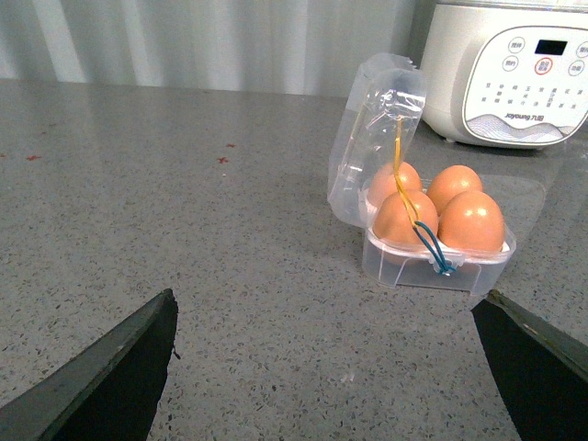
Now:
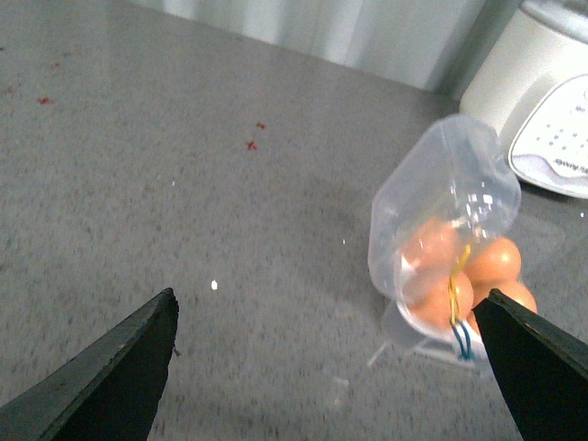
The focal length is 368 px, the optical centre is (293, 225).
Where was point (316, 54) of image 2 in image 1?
[278, 91]
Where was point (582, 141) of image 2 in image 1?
[524, 91]
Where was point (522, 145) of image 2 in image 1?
[472, 109]
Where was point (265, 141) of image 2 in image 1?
[236, 155]
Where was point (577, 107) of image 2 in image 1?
[507, 62]
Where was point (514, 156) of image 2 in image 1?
[468, 121]
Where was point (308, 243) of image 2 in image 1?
[283, 219]
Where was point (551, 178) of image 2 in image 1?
[510, 133]
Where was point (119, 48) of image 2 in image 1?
[98, 114]
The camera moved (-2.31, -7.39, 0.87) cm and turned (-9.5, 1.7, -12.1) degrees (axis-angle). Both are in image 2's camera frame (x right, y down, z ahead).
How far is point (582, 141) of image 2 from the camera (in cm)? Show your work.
Match in image 1: (524, 91)
Lens distortion: small
Corrected for the turn = (524, 91) rotated by (9.5, -1.7, 12.1) degrees = (554, 76)
Parallax in y = 76 - 141 = -65 px
Pixels from centre = 76 - 225 = -149 px
Depth = (focal length * move down - pixels from centre * move ahead) / parallax = (368 * (-7.39) - (-149) * 0.87) / (-65) = (-2719.52 - (-129.63)) / (-65) = -2589.89 / (-65) = 39.8 cm
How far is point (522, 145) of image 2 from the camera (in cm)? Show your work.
Match in image 1: (472, 109)
Lens distortion: small
Corrected for the turn = (472, 109) rotated by (9.5, -1.7, 12.1) degrees = (497, 83)
Parallax in y = 83 - 145 = -62 px
Pixels from centre = 83 - 225 = -142 px
Depth = (focal length * move down - pixels from centre * move ahead) / parallax = (368 * (-7.39) - (-142) * 0.87) / (-62) = (-2719.52 - (-123.54)) / (-62) = -2595.98 / (-62) = 41.9 cm
